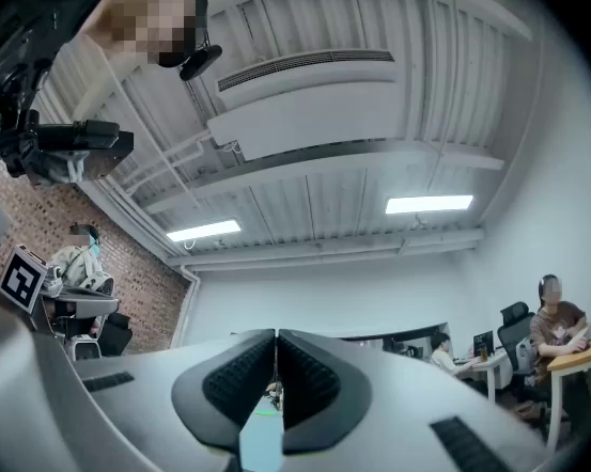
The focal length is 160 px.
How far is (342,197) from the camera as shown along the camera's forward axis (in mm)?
2003

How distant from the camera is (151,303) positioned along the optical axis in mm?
1842

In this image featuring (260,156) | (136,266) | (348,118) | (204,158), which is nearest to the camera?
(348,118)

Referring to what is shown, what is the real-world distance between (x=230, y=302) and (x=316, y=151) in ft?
8.268

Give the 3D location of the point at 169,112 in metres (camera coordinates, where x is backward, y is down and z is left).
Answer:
(-1.093, -1.248, 1.191)

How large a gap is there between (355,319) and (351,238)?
1148mm

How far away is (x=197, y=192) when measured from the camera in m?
1.563

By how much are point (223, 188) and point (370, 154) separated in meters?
1.433

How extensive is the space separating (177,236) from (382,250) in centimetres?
269.4

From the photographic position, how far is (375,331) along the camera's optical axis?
1892 millimetres

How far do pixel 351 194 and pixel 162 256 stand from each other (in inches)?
120.87

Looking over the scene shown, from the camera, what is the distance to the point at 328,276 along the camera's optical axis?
2.516m

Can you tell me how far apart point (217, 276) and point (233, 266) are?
73.2 centimetres

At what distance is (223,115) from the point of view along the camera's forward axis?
101.3 centimetres

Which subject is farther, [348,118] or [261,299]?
[261,299]

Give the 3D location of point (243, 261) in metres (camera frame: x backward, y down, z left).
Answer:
(-2.370, 0.385, 0.803)

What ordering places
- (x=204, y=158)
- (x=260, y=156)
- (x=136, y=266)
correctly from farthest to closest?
(x=136, y=266), (x=204, y=158), (x=260, y=156)

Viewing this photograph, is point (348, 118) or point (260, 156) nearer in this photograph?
point (348, 118)

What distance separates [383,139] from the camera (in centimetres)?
142.1

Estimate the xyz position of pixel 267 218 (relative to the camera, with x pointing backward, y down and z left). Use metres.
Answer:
(-2.293, -0.257, 0.397)

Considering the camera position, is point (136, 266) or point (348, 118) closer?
point (348, 118)

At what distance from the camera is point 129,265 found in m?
1.621

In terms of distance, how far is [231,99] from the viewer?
0.970 metres
